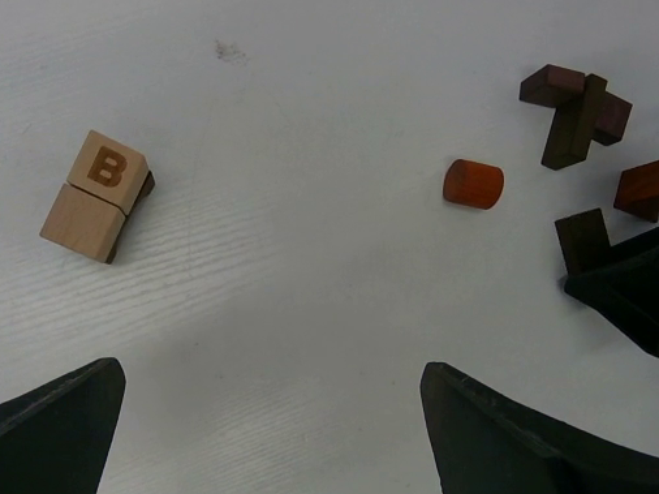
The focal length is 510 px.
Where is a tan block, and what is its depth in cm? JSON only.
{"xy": [111, 171], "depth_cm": 25.9}
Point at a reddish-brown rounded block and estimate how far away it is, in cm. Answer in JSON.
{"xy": [473, 184], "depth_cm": 33.1}
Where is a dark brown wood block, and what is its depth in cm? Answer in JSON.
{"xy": [641, 188], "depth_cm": 36.1}
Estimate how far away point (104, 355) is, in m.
0.316
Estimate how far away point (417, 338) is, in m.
0.354
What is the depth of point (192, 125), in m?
0.323
